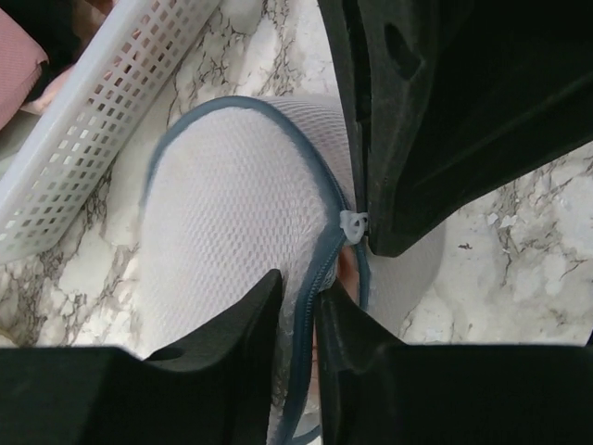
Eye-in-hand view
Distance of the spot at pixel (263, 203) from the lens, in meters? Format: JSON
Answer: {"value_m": 0.145}
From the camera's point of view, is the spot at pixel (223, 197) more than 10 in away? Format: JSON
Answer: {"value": false}
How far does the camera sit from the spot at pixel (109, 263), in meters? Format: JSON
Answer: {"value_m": 0.333}
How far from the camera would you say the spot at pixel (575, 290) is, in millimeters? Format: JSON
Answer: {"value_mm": 249}
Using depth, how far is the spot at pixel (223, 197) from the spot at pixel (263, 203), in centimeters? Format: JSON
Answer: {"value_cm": 2.1}
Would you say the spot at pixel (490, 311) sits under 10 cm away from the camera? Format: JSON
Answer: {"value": false}
